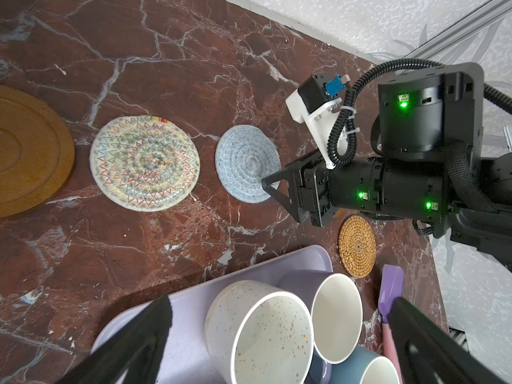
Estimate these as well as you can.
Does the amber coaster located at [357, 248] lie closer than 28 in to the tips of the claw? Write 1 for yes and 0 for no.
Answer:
1
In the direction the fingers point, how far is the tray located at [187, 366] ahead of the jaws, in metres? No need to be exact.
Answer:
0.07 m
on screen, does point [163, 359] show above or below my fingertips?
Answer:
below
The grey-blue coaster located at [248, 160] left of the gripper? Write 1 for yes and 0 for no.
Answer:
1
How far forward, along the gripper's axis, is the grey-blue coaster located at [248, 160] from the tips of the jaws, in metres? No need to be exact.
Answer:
0.24 m
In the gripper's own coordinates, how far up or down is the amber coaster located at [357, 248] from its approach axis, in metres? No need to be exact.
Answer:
0.21 m down
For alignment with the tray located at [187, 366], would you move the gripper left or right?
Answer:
left
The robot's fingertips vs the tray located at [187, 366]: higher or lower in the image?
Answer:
higher
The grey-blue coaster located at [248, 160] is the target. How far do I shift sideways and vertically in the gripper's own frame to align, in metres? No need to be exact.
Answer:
0.04 m left / 0.03 m down
